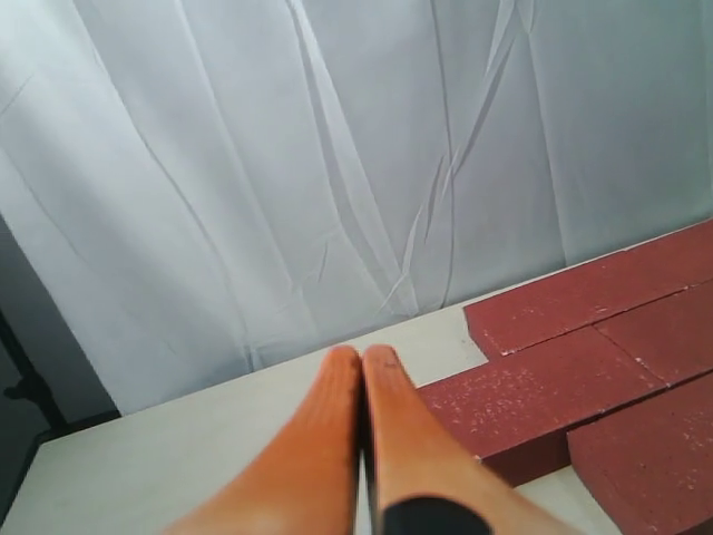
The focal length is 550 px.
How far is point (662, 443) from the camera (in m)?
0.468
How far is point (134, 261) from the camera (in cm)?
72.1
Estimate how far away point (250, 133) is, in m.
0.690
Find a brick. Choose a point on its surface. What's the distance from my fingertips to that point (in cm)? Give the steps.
Where the fingertips would meet: pixel (362, 388), depth ≈ 12.0 cm
Brick: pixel (510, 409), depth ≈ 54.5 cm
Forward = object depth − fingertip depth = 54.5 − 12.0 = 42.5 cm
Right of the fingertips ≈ 15.2 cm
Down from the fingertips ≈ 13.3 cm
Straight-line distance = √(forward² + right² + down²) = √(42.5² + 15.2² + 13.3²) = 47.1 cm
